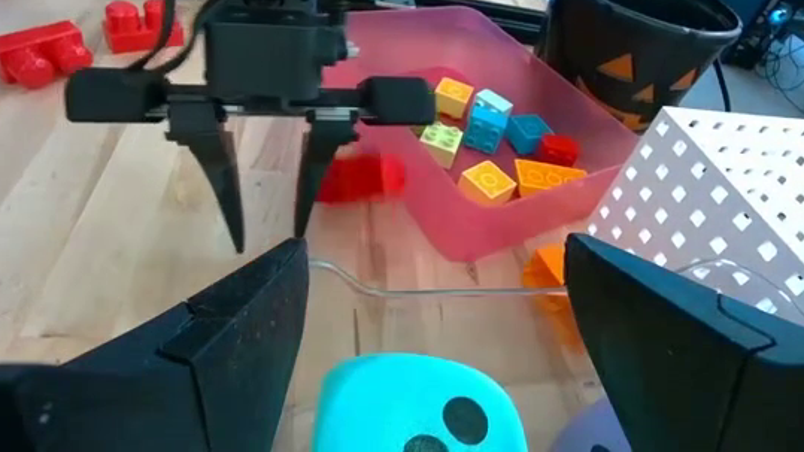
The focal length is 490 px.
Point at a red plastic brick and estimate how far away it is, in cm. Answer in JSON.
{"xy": [360, 176], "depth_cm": 36.0}
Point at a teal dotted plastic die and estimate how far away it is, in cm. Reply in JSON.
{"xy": [404, 405], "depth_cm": 18.1}
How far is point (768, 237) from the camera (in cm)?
24.4
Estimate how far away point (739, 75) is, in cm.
288.0
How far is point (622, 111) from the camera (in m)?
0.450
